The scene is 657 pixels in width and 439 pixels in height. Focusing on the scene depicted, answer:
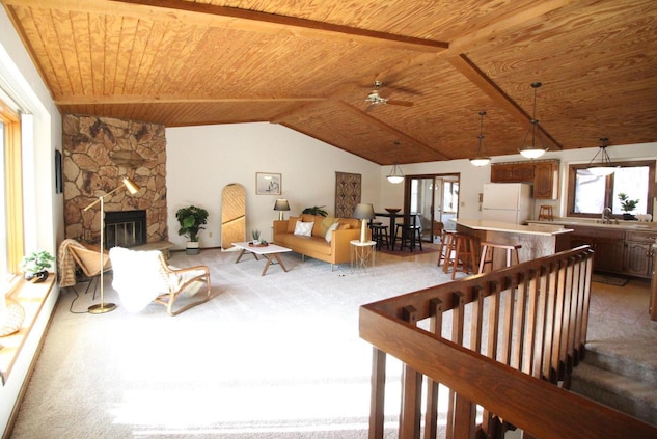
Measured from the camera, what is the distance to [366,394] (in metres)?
2.26

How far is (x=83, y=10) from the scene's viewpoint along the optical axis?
2.33 m

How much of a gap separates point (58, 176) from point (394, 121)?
5.63 metres

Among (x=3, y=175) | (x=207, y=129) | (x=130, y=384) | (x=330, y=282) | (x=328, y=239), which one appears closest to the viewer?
(x=130, y=384)

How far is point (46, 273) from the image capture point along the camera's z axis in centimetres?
344

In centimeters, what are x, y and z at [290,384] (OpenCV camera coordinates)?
(-27, 114, 236)

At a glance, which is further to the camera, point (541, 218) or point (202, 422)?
point (541, 218)

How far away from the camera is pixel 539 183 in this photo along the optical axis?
259 inches

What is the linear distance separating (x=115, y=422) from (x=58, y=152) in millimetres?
4177

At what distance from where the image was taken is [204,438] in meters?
1.84

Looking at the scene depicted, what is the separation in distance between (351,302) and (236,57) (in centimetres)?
307

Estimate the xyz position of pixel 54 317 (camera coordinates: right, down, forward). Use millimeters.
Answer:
(-2849, 1015, 3552)

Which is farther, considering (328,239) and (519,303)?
(328,239)

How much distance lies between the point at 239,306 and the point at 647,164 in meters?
6.80

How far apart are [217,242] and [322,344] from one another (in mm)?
5496

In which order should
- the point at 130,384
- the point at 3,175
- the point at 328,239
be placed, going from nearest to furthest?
the point at 130,384, the point at 3,175, the point at 328,239

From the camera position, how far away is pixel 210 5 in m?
2.57

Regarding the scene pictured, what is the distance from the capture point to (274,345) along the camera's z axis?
2.95 m

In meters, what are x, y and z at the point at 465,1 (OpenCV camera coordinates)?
(1.14, -1.82, 2.85)

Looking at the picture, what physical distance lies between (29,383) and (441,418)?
108 inches

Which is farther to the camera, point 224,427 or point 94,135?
point 94,135

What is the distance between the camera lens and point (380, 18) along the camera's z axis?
3.02 metres

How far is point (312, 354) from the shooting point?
2791 mm
